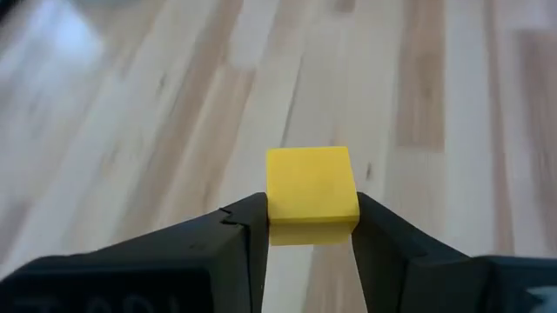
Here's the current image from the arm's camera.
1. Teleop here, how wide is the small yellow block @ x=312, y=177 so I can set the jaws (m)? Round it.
0.03 m
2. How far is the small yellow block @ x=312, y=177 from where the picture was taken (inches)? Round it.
4 in
